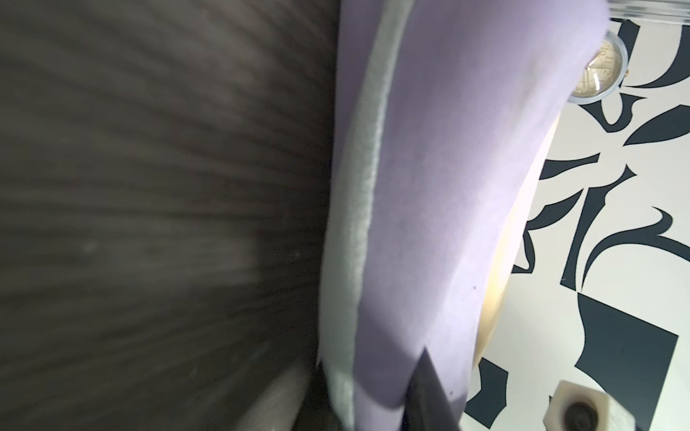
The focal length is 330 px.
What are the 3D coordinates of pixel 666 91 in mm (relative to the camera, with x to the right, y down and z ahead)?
(541, -194, 493)

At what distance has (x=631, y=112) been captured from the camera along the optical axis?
0.516 meters

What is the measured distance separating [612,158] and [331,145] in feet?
2.158

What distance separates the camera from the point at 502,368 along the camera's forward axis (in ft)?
1.946

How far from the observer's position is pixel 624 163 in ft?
1.701

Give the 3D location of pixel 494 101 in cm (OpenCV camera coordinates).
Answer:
(2.8, -2.0, 5.7)

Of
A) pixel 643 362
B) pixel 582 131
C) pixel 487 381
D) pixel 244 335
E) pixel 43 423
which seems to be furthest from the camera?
pixel 487 381

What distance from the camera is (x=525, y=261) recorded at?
58.4 centimetres

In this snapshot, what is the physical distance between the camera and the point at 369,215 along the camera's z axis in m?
0.062

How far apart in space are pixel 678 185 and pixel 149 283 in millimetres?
708

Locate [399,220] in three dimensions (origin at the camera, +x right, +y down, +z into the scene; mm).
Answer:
(11, 1, 63)

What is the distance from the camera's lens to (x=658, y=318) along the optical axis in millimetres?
487

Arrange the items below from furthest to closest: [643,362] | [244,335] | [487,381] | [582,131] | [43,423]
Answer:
[487,381] → [582,131] → [643,362] → [244,335] → [43,423]

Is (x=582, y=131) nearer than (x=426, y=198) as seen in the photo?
No

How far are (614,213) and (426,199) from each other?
2.084 feet

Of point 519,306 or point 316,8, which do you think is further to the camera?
point 519,306

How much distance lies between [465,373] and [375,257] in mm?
82

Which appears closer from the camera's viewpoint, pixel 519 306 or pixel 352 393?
pixel 352 393

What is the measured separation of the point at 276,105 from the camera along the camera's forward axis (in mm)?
54

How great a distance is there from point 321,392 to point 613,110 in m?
0.691

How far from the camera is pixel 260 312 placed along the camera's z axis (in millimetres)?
74

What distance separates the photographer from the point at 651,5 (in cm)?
48.4

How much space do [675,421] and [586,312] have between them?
0.163 metres
